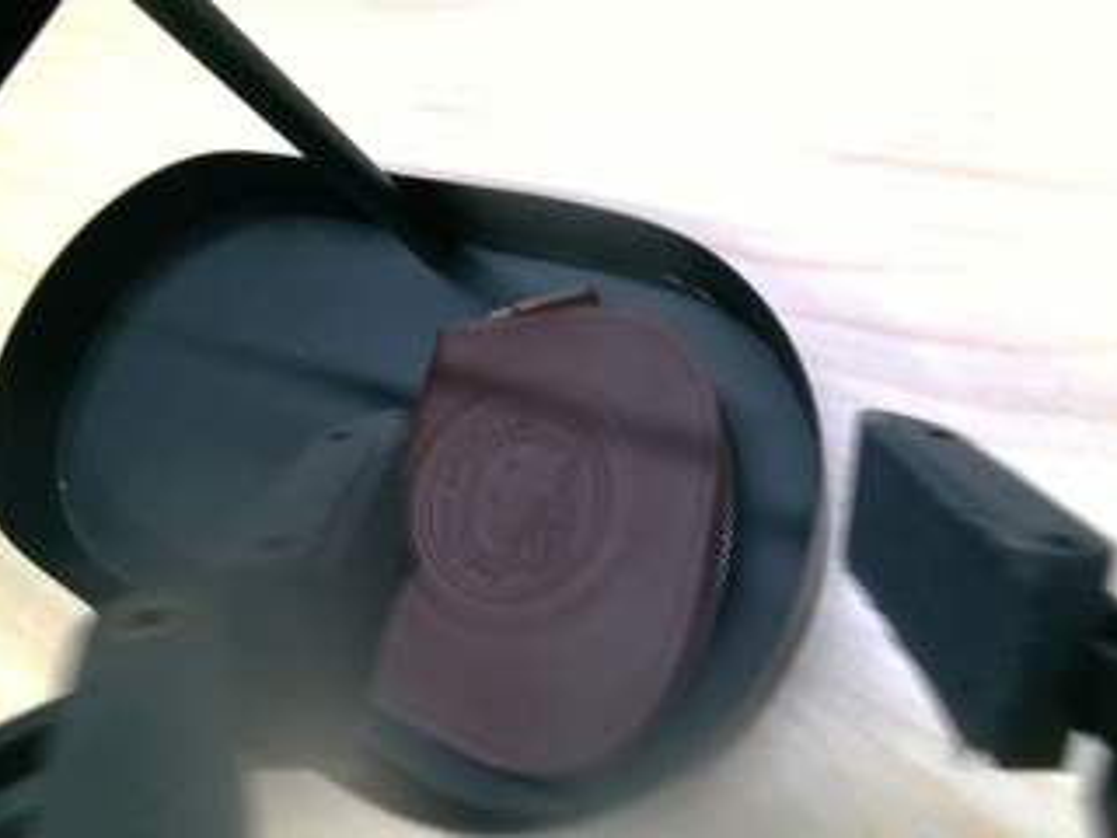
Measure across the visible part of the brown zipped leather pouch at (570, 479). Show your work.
True size: about 11.0 cm
Edge pixels: (527, 771), (597, 298)
Apparent size = sqrt((597 - 527)^2 + (771 - 298)^2) = 478 px
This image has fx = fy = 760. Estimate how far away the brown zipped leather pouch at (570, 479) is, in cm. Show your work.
Depth = focal length * true size / apparent size = 760 * 11.0 / 478 = 17.5 cm
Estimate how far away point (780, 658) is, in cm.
17.0
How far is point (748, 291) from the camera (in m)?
0.185
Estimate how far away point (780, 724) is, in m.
0.168
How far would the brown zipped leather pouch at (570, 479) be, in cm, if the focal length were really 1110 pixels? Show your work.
Depth = focal length * true size / apparent size = 1110 * 11.0 / 478 = 25.5 cm
